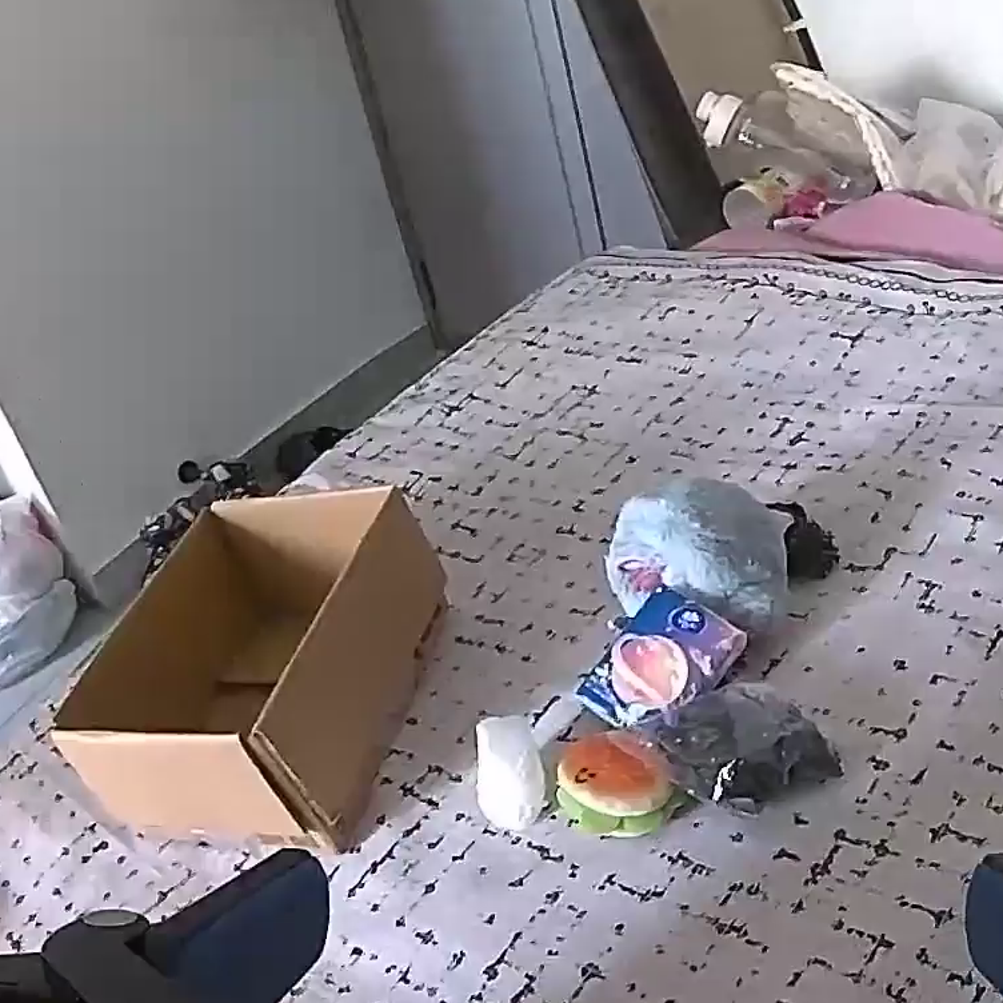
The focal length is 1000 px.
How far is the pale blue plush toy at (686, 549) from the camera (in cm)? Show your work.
Real size ~ 9.3 cm
Endpoints: (612, 538), (786, 564)
Apparent size = sqrt((786 - 612)**2 + (564 - 538)**2) = 176 px
Depth = focal length * real size / apparent size = 1000 * 9.3 / 176 = 52.8 cm
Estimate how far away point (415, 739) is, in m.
0.55
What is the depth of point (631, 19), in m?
1.00
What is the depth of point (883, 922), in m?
0.39
